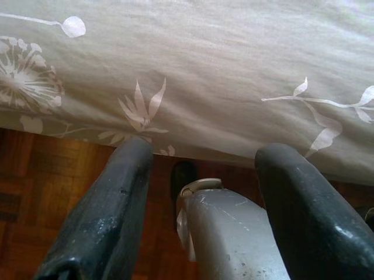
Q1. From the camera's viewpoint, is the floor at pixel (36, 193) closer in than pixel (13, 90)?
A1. no

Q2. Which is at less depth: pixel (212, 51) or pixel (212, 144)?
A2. Should be pixel (212, 51).

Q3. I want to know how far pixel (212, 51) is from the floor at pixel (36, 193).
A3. Around 68.1 centimeters, point to point.

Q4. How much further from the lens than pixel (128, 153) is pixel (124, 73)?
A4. My estimate is 13.6 centimeters.

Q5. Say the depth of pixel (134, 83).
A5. It's 22.2 centimeters away.

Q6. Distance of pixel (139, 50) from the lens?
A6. Approximately 21.6 centimeters.

